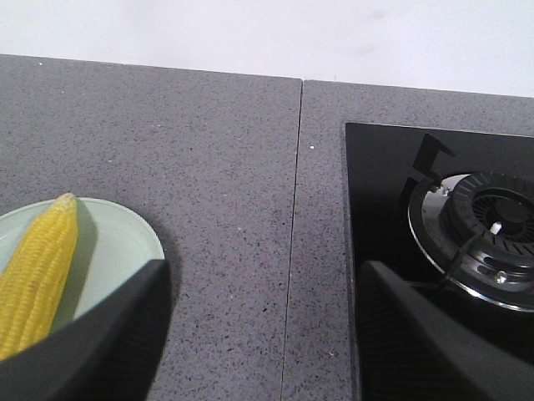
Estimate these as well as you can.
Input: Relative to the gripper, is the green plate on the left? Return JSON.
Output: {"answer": true}
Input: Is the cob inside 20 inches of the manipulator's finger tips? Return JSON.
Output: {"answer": true}
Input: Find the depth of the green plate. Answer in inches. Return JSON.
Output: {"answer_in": 15.5}
